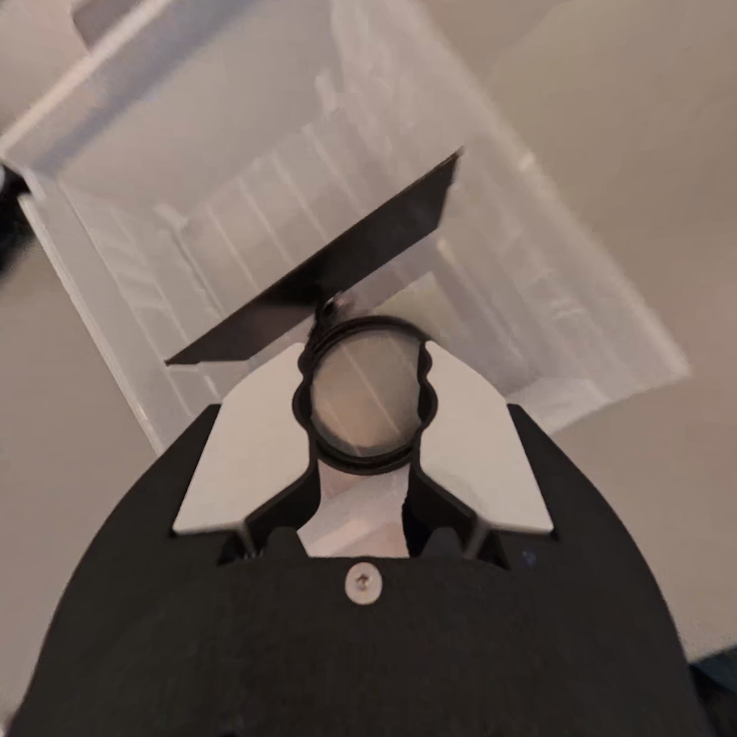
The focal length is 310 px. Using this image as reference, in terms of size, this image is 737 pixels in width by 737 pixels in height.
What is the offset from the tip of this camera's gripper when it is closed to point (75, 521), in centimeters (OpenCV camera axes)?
(-26.5, 14.9, 13.8)

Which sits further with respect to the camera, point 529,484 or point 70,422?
point 70,422

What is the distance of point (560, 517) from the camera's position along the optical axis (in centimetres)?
6.2

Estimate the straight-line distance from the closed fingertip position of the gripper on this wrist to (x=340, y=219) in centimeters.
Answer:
14.8

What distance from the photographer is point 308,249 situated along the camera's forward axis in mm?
247

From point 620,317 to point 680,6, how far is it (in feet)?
0.837

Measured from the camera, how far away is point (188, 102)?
19.9cm

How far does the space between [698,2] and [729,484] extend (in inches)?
12.53

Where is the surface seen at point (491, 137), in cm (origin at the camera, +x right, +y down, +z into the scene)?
(5.4, -10.1, 13.5)

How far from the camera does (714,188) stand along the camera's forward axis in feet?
0.666

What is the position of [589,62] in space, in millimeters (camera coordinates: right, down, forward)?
(154, -213, 215)

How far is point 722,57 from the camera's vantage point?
203mm

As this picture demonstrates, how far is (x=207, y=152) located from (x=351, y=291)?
0.148 meters

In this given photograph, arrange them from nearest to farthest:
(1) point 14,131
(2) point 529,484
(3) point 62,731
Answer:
(3) point 62,731 → (2) point 529,484 → (1) point 14,131

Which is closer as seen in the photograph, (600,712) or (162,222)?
(600,712)

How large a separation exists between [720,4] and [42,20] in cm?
54.8

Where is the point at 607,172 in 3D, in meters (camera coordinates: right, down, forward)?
(0.165, -0.135, 0.213)

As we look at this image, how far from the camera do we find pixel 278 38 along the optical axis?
19.0 cm

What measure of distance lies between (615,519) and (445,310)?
0.183 m

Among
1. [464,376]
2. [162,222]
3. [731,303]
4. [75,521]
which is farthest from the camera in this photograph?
[75,521]

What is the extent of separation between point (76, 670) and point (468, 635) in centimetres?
5.5

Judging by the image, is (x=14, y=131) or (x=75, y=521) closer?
(x=14, y=131)

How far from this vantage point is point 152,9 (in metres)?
0.158

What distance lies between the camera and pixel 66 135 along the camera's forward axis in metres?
0.177

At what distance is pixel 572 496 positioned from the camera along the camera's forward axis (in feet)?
0.218

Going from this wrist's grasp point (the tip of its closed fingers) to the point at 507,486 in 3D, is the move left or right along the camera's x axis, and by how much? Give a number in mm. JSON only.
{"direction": "right", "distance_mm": 32}

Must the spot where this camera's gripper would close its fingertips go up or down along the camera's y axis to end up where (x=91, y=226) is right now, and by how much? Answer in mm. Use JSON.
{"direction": "up", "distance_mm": 79}
